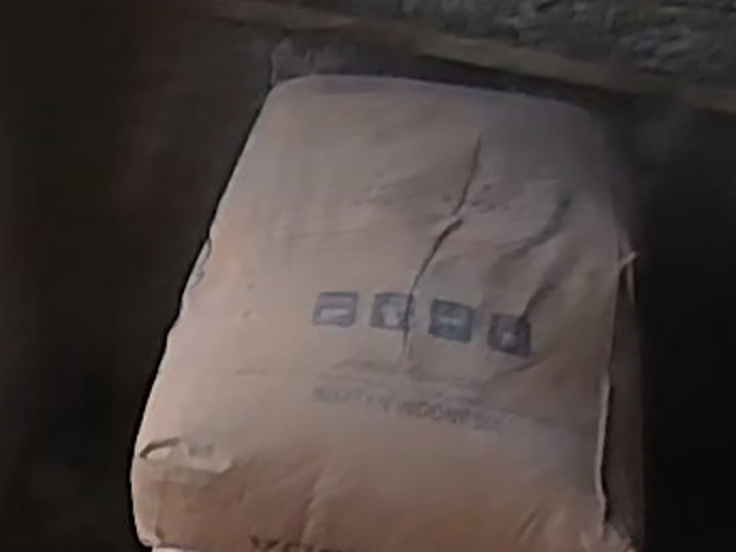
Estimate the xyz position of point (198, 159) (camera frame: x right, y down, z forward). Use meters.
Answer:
(-0.207, -0.142, 1.441)

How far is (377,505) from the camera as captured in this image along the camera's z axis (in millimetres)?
850

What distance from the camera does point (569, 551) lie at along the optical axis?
33.49 inches

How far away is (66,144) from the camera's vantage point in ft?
4.817

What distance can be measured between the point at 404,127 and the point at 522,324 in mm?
259

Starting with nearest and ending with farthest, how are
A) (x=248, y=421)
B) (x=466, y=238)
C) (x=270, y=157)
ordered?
(x=248, y=421) → (x=466, y=238) → (x=270, y=157)

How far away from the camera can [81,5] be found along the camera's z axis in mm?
1392

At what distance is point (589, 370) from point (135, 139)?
29.51 inches

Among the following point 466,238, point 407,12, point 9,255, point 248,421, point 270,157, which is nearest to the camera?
point 248,421

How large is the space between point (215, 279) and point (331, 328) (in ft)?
0.459

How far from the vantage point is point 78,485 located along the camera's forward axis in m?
1.521

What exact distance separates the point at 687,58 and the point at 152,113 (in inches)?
24.61

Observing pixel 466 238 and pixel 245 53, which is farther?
pixel 245 53

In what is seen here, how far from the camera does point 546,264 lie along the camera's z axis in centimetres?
96.2

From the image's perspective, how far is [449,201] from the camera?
101.0cm

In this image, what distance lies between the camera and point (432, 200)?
1006 millimetres

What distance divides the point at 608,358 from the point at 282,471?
0.877 ft

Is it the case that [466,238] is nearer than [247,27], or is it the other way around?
[466,238]

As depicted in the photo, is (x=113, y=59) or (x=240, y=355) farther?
(x=113, y=59)

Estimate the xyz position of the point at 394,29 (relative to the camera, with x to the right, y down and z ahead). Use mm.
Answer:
(29, -278, 1343)

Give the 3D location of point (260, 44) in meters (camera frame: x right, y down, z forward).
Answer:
(-0.124, -0.267, 1.364)

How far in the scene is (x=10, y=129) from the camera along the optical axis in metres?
1.462

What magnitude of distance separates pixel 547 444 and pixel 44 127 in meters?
0.858
